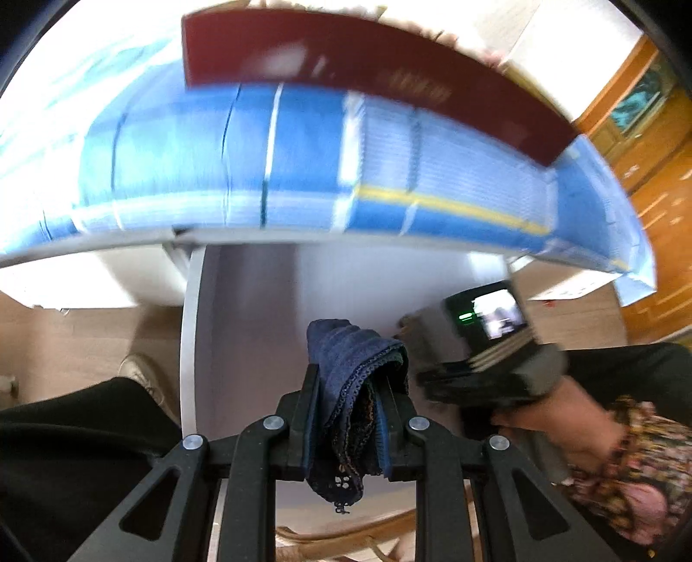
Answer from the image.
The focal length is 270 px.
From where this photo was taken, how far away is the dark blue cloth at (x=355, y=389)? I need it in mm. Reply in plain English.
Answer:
Measured from the camera, the dark blue cloth at (x=355, y=389) is 91 mm away.
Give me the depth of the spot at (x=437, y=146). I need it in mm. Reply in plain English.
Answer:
The spot at (x=437, y=146) is at a depth of 135 mm.
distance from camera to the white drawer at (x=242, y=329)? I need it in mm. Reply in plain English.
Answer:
From the look of it, the white drawer at (x=242, y=329) is 346 mm from the camera.
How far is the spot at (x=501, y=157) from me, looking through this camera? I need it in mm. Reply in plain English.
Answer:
Measured from the camera, the spot at (x=501, y=157) is 143 mm away.
